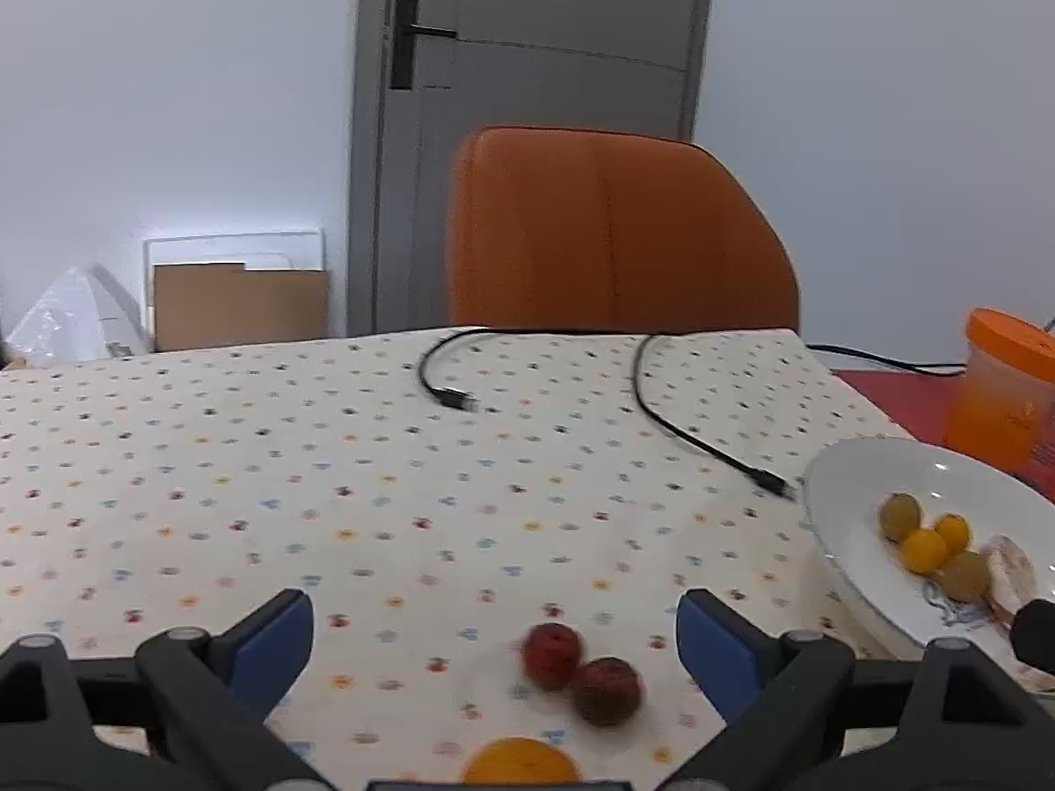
If this photo were rotated 90 degrees counterclockwise, would the small yellow fruit located at 923,552 be below or above the red fruit located at 553,647?
=> above
If a printed copy of the photo were rotated by 180 degrees twice, where would the white plate located at 933,469 be, right or left?
=> right
Would someone who claims the white plate located at 933,469 lies left of the image centre be mistaken?
=> yes
